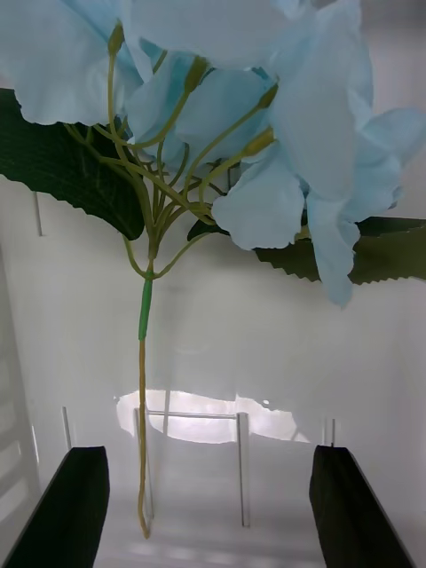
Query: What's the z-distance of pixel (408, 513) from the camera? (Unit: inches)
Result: 7.4in.
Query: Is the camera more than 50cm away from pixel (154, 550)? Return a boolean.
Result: False
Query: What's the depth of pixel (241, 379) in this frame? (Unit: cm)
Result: 19.1cm.
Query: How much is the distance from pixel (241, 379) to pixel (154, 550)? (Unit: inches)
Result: 5.2in.
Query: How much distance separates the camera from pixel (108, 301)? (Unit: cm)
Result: 19.7cm.
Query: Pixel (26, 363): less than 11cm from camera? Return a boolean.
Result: False
